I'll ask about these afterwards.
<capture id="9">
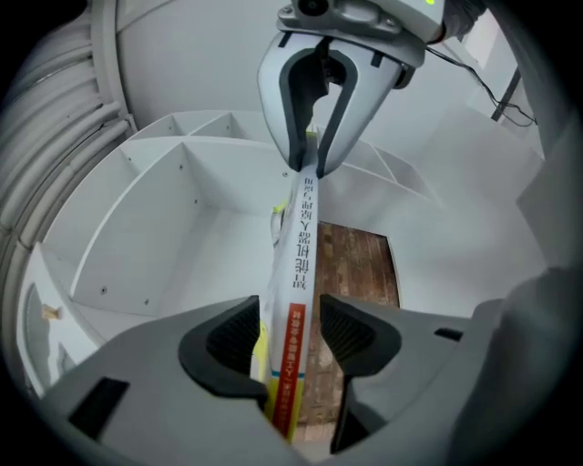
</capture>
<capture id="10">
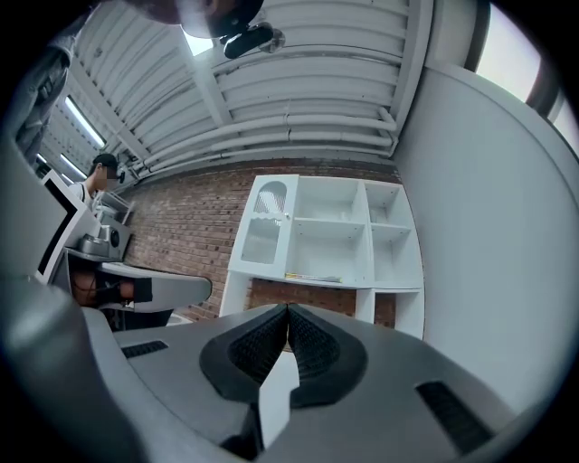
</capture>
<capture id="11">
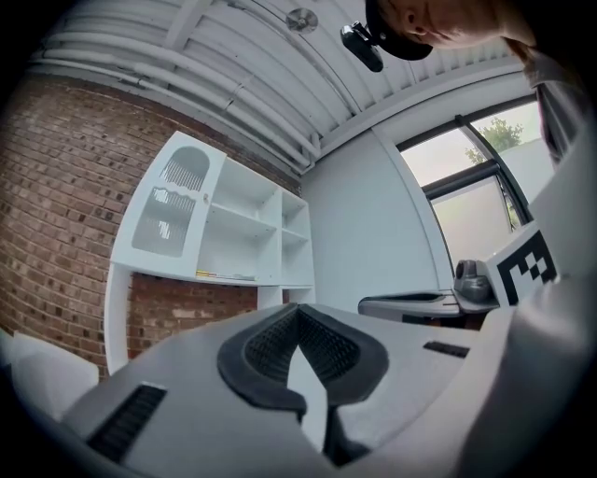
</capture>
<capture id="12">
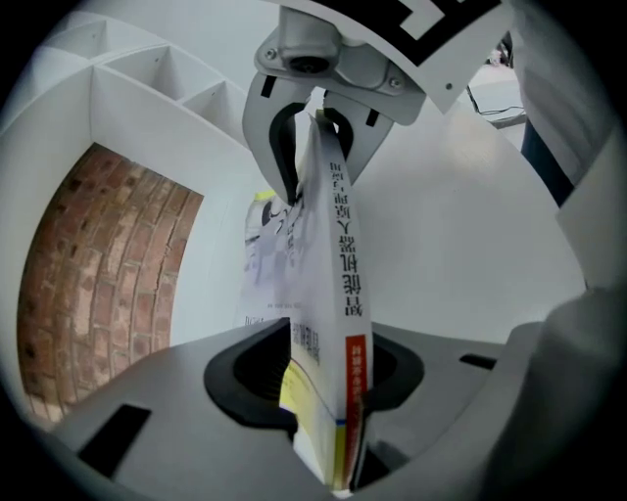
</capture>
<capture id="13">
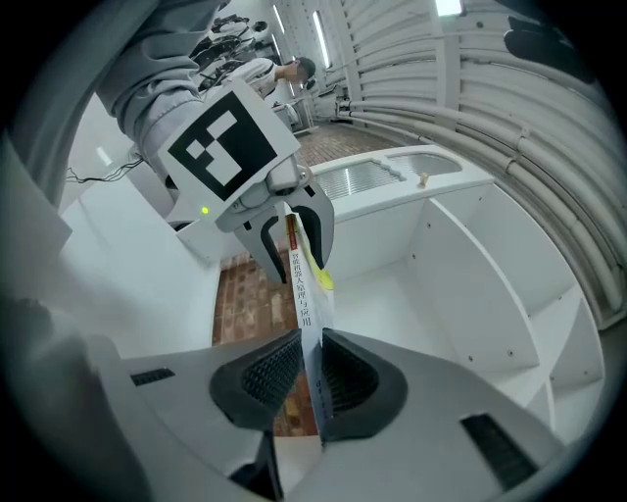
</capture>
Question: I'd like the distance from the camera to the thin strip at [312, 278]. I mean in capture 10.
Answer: 0.592 m

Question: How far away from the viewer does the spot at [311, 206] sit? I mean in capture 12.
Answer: 0.102 m

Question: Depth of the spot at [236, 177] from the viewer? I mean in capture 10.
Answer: 1.402 m

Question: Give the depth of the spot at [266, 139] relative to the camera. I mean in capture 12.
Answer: 0.082 m

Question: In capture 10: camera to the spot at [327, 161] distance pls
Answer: 1.333 m

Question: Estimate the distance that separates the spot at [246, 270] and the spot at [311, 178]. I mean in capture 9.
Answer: 0.261 m

